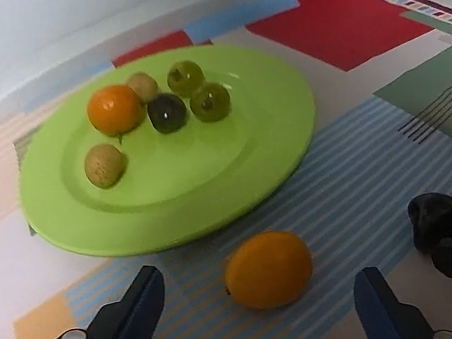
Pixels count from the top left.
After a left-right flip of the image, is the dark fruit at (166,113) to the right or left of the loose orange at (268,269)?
Right
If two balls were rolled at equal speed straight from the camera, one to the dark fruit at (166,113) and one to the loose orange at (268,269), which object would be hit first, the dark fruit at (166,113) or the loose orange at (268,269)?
The loose orange
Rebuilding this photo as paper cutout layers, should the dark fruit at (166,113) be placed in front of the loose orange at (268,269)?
No
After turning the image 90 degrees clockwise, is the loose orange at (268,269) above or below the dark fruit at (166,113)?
Below
